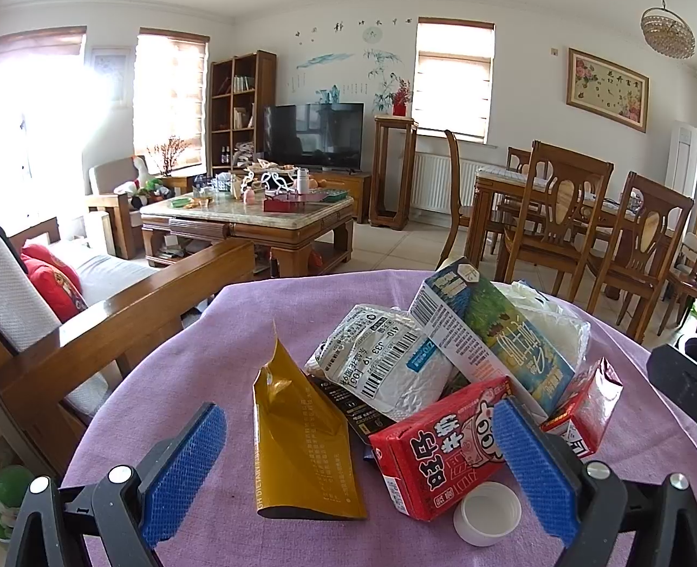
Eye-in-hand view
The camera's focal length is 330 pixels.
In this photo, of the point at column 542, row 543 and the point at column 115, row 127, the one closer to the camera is the point at column 542, row 543.
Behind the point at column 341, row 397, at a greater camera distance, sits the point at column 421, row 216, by 11.0 feet.
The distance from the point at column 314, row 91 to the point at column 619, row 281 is 12.1 feet.
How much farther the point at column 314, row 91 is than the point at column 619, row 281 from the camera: 7.1 feet.
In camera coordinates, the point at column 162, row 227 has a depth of 6.7 feet.
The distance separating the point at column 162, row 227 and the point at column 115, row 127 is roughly 5.9 feet.
